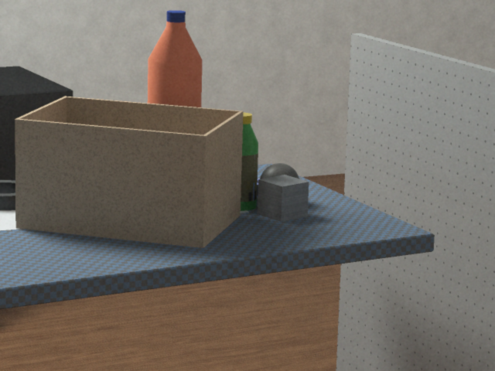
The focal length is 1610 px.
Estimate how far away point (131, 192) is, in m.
2.40
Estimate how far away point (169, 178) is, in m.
2.38
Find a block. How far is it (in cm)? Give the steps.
Pixel: (282, 198)
Edge pixels: (257, 198), (308, 198)
Span in the image = 308 - 257 = 51 px
Physical span ≈ 8.0 cm
Distance from the camera = focal length × physical span / span in the image = 1610 × 8.0 / 51 = 252.5 cm
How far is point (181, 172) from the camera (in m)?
2.37
